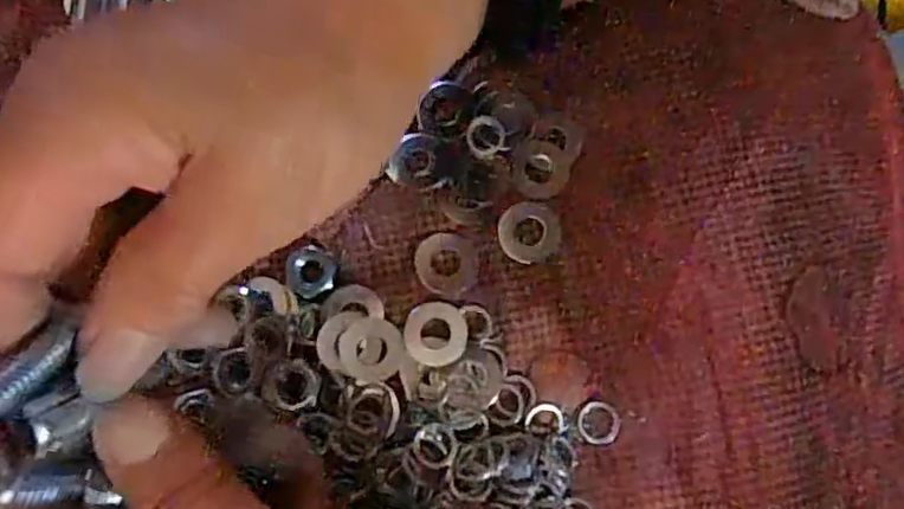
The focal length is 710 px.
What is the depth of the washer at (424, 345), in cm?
23.7
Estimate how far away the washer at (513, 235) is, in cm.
24.6
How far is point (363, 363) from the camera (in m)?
0.234
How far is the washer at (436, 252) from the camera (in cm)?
24.4
